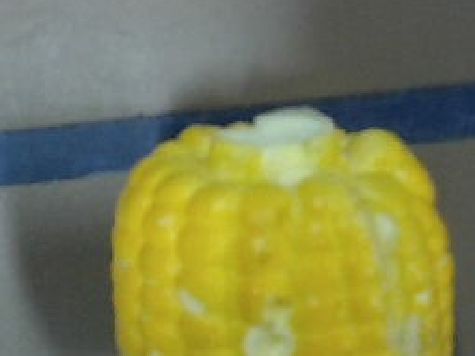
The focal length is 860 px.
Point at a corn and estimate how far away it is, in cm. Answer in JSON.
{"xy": [285, 265], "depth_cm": 11.7}
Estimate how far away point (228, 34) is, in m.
0.154
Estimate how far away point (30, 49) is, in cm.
15.5
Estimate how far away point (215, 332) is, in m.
0.118
